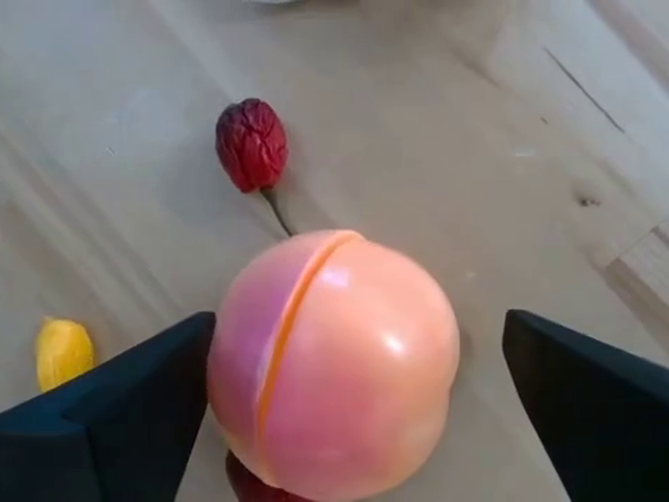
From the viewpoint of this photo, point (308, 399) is 7.7 cm away.
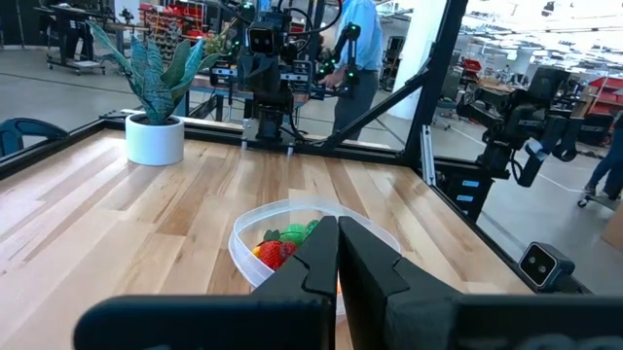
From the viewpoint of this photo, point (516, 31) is 356.6 cm away.
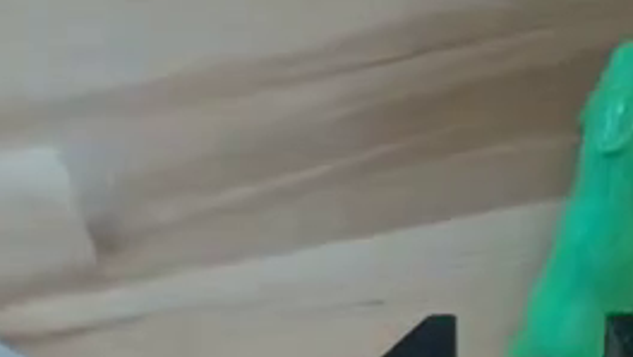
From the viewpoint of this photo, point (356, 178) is 21.1 cm away.
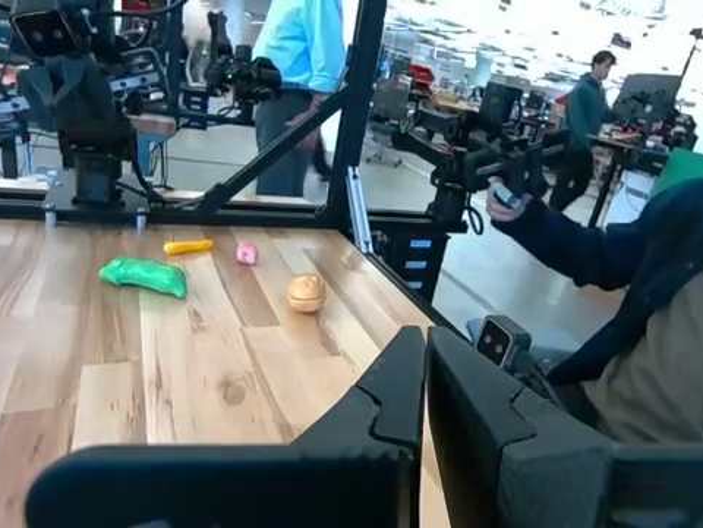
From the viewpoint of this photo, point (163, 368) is 41.5 cm away.
